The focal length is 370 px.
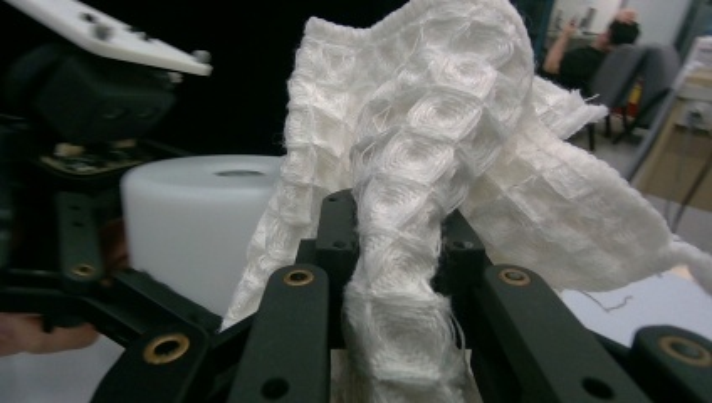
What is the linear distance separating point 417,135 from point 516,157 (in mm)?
34

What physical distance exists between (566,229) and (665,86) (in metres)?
3.881

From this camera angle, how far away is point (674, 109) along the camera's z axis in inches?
48.56

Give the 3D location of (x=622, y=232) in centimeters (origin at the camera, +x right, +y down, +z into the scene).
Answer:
(7.1, 0.8, 9.6)

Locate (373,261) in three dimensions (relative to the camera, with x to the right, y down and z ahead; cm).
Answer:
(0.4, 1.2, 7.4)

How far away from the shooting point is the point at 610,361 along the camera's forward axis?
5.3 cm

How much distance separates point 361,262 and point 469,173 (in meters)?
0.034

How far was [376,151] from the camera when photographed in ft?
0.297

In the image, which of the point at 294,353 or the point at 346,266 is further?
the point at 346,266

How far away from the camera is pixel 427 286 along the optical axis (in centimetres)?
7.5

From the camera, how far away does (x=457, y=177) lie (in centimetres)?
8.6

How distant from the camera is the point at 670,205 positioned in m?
1.308

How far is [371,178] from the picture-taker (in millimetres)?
84

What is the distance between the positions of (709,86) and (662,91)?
234.6cm

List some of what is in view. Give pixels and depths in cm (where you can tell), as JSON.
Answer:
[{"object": "seated person", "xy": [605, 51]}, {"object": "cylinder", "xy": [193, 219]}, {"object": "cloth", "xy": [437, 126], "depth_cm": 8.4}]

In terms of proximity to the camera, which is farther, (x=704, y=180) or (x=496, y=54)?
(x=704, y=180)

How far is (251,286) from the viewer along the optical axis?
0.376 ft
